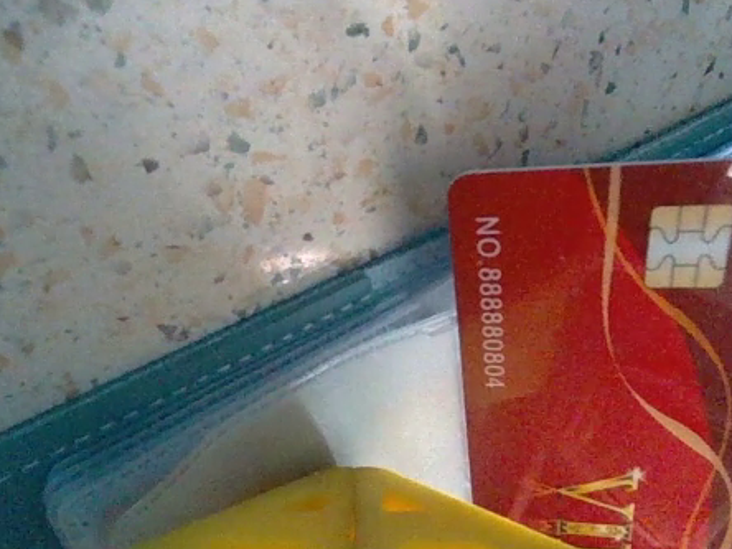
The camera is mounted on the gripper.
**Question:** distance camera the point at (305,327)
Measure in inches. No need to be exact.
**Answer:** I'd estimate 3 inches.

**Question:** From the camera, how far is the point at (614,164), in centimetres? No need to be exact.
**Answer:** The point at (614,164) sits about 7 centimetres away.

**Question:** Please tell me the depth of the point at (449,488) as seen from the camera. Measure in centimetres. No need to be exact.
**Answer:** Approximately 11 centimetres.

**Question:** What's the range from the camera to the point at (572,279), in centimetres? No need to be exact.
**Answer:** Roughly 8 centimetres.

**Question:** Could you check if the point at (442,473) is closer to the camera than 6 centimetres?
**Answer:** nope

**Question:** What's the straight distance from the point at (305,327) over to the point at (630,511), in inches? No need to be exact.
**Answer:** It comes to 2 inches.

